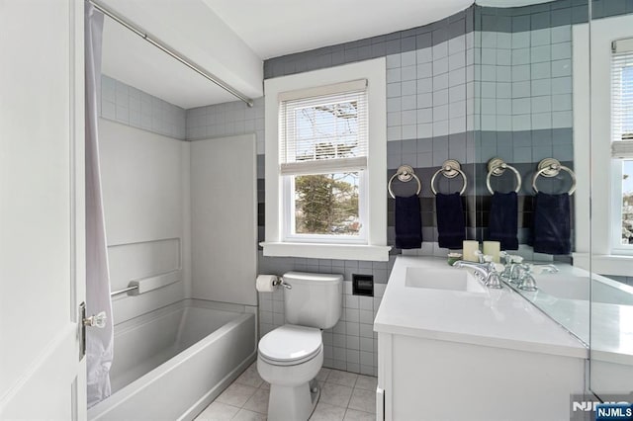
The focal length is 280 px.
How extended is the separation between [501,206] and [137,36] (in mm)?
2081

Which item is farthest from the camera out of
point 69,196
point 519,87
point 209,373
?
point 209,373

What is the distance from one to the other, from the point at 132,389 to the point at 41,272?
1051 mm

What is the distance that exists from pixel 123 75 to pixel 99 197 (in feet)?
4.11

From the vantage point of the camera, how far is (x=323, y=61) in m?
2.11

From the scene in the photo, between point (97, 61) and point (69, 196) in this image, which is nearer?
point (69, 196)

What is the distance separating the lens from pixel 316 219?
222cm

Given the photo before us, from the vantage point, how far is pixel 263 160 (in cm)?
231

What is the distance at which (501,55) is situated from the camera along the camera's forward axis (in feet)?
4.62

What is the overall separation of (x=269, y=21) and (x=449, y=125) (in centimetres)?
133

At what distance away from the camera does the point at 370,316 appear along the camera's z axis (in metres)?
2.03

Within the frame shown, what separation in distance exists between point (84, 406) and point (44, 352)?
0.39 metres

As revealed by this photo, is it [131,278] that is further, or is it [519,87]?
[131,278]

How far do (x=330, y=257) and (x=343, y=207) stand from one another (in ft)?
1.29

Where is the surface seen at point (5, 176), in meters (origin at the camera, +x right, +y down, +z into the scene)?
(-0.56, -0.06, 0.50)

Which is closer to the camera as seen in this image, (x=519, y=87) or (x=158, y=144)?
(x=519, y=87)

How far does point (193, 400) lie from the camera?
1657 mm

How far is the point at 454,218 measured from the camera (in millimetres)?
1776

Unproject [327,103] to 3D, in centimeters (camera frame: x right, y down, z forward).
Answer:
(9, -82, 215)

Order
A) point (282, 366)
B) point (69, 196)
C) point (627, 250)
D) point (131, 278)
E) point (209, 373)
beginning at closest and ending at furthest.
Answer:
point (627, 250) → point (69, 196) → point (282, 366) → point (209, 373) → point (131, 278)

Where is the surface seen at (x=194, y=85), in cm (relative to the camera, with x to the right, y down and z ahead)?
(-93, -95, 214)

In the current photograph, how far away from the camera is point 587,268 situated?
2.69ft

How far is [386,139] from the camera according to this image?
1.97 meters
